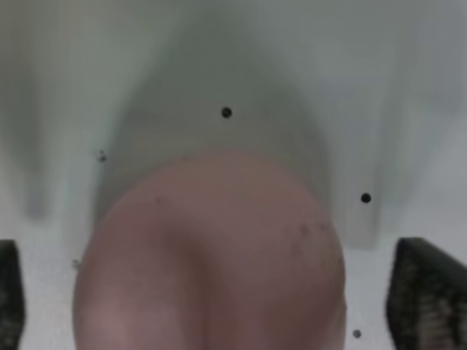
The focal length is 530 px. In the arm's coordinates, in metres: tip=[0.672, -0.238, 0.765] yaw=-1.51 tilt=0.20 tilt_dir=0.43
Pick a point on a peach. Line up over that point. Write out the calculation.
Peach: pixel (209, 254)
Spot straight below the gripper: (200, 273)
Offset right in the picture ≈ 0.003 m
Offset up in the picture ≈ 0.009 m
Picture right, in the arm's axes = (cos(yaw), sin(yaw)) = (cos(-1.51), sin(-1.51)) = (0.061, -0.998)
Picture up, in the arm's axes = (-sin(yaw), cos(yaw)) = (0.998, 0.061)
Move = offset right × picture right + offset up × picture up = 0.003 × (0.061, -0.998) + 0.009 × (0.998, 0.061) = (0.009, -0.002) m
New position = tip + move = (0.672, -0.238) + (0.009, -0.002) = (0.681, -0.240) m
Length of the move = √(0.009² + (-0.002)²) = 0.009 m
Already lined up (within 0.02 m)? 0.009 < 0.02, so yes
